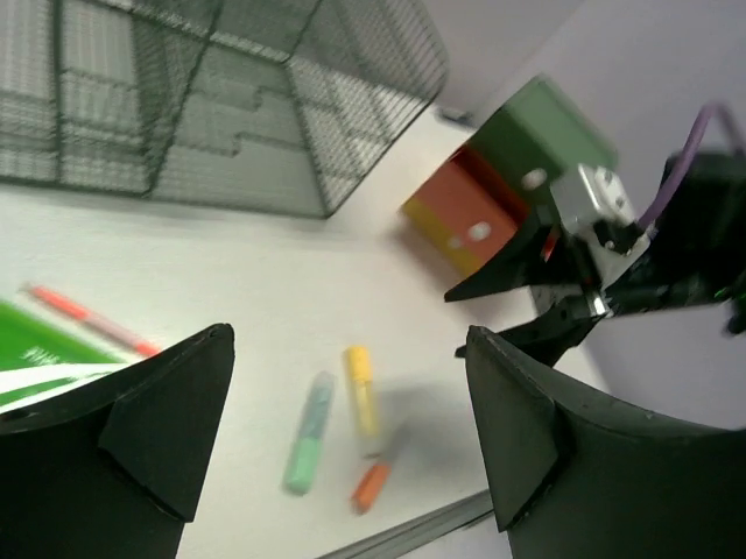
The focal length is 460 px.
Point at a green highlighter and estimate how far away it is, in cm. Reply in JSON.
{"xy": [307, 447], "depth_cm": 42.2}
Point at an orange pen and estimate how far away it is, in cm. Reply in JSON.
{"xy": [371, 483], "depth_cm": 43.7}
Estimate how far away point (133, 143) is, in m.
0.495
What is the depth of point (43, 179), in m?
0.421
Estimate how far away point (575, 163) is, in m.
0.577
